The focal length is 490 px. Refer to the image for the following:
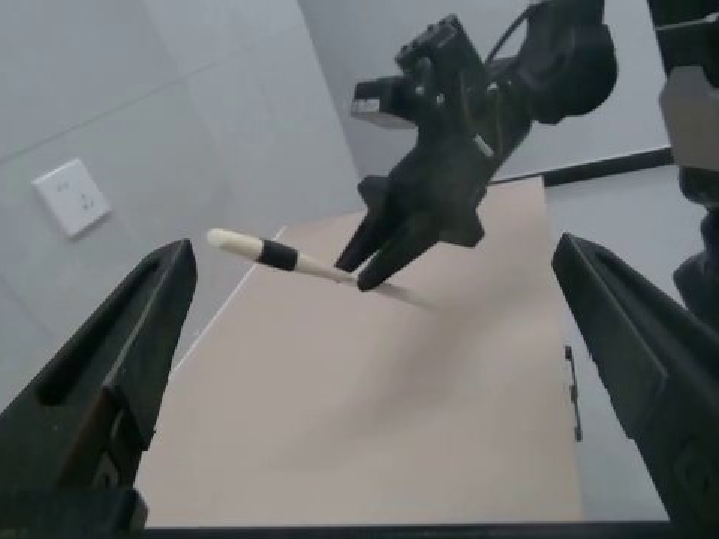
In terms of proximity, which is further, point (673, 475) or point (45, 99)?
point (45, 99)

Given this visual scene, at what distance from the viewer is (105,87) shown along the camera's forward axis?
2.445 feet

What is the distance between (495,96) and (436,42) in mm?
72

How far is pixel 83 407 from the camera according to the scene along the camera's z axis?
0.244 ft

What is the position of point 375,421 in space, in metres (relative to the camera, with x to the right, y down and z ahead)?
(0.017, 0.177, 0.566)

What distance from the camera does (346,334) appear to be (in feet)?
2.432

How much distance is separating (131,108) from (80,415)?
84.1 cm

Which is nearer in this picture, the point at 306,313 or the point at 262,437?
the point at 262,437

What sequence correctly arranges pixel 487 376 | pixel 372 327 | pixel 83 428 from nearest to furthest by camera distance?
pixel 83 428
pixel 487 376
pixel 372 327

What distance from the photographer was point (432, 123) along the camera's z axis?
39.7 cm

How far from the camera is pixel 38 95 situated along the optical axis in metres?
0.636

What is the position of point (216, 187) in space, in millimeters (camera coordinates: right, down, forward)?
(-290, -164, 972)

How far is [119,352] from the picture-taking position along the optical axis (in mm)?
86

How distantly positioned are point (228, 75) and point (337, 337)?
0.661 meters

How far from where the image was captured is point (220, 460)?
1.926ft

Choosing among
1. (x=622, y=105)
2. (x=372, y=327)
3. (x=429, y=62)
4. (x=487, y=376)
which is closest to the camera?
(x=429, y=62)

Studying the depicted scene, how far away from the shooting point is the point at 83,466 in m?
0.071

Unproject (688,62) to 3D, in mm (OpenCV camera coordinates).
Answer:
(266, -168, 402)

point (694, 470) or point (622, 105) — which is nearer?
point (694, 470)

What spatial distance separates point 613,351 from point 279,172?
3.836 feet

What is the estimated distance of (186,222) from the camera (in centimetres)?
88.0

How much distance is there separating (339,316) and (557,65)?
492 millimetres

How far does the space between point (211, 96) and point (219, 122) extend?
0.170ft
